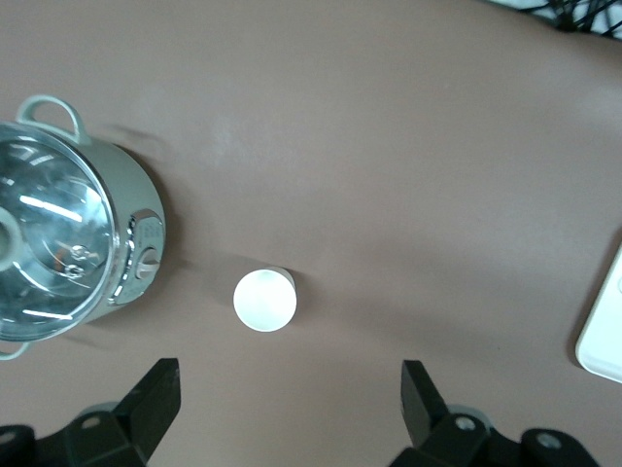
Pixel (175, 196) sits 0.53 m from the camera.
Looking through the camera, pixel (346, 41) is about 0.50 m away.
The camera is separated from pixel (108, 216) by 0.41 m.
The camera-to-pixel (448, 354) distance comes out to 0.54 m.
